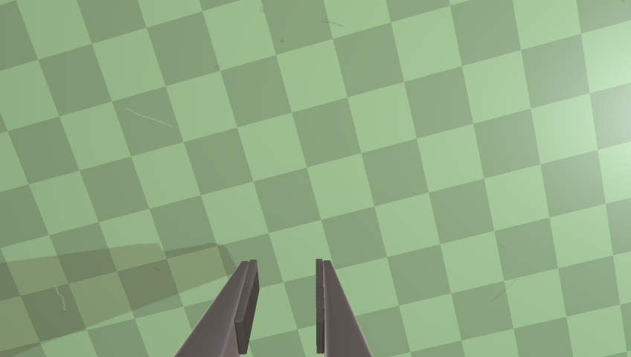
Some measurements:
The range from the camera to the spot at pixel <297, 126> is 10.5 cm.
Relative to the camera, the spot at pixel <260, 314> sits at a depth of 11.5 cm.
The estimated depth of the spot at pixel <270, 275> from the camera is 11.2 cm.
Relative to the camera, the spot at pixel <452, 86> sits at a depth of 10.2 cm.
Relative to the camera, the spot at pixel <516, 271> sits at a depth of 11.1 cm.
